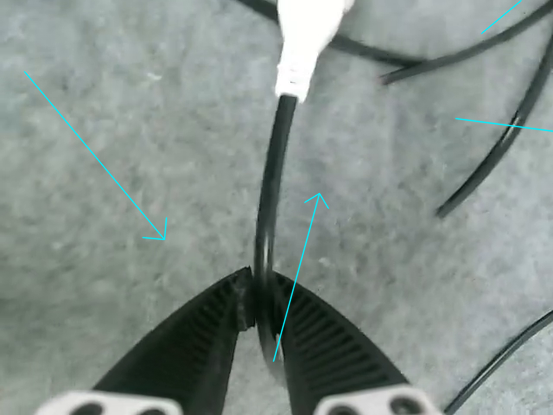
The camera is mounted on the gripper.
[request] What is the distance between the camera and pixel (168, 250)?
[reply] 0.161 metres
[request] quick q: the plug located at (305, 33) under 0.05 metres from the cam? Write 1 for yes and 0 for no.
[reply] 0
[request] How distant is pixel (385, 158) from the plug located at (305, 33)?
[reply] 0.074 metres
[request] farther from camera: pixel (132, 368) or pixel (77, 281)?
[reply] pixel (77, 281)
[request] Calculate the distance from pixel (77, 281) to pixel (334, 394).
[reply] 0.118 metres
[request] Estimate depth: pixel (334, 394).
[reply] 0.078 metres
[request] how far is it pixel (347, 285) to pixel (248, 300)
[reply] 0.093 metres
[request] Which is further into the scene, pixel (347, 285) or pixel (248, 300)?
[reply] pixel (347, 285)
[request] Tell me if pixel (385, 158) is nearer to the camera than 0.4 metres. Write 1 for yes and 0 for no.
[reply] 1
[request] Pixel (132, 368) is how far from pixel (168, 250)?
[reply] 0.082 metres
